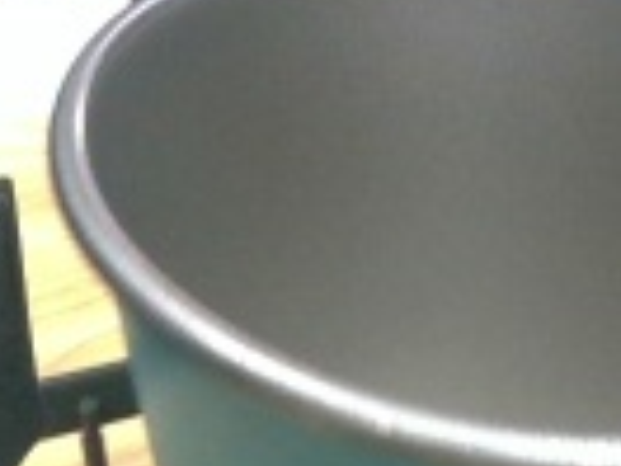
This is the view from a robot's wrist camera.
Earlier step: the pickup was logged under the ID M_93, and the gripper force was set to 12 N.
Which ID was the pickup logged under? The pickup was logged under the ID M_93.
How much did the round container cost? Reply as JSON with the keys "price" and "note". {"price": null, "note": "The price can't be told from the photo."}
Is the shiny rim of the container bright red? No, the rim is silver, not red.
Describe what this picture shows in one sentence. A close-up shows a round, teal container with a shiny silver rim and a plain grey inside, on a light wood-look surface with a black part at the left edge.
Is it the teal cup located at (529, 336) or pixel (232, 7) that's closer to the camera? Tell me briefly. Pixel (232, 7) sits closer.
